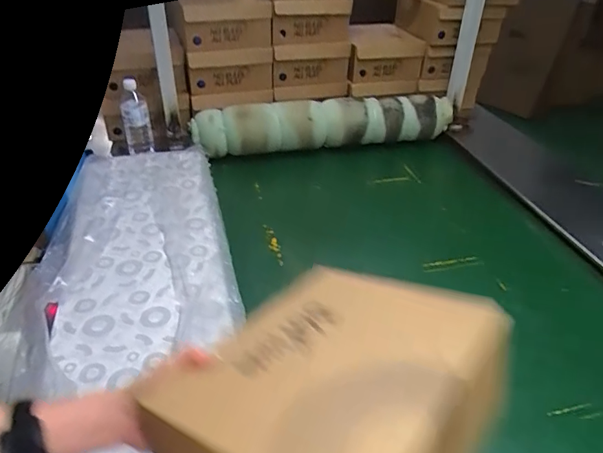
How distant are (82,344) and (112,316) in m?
0.06

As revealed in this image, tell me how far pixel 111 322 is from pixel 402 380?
0.52 m

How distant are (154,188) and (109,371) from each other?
21.05 inches

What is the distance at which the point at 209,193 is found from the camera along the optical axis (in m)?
1.08

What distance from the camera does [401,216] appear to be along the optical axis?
3.978 ft

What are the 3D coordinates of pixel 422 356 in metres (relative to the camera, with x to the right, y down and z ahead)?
(0.114, 0.123, 0.445)

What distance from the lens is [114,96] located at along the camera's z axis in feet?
4.63

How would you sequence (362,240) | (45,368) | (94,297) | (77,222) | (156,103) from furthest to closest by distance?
(156,103) > (362,240) > (77,222) > (94,297) > (45,368)

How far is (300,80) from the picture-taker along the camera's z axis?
61.79 inches

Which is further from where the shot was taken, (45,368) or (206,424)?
(45,368)

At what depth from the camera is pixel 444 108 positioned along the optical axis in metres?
1.50

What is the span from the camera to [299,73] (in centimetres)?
158.5

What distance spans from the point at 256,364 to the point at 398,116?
114.7 centimetres

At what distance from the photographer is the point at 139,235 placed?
3.197 feet

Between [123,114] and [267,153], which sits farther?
[267,153]

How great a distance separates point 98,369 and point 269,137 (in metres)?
0.85

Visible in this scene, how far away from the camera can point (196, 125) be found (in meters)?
1.33

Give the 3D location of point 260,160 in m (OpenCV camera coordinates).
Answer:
(-0.121, -0.193, 1.388)

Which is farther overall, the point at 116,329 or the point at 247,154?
the point at 247,154

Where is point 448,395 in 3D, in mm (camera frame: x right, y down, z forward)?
(128, 147, 411)

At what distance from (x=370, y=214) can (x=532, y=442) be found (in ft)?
2.21

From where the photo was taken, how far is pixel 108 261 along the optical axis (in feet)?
2.97

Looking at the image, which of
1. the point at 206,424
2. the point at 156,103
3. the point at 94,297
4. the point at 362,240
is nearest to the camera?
the point at 206,424
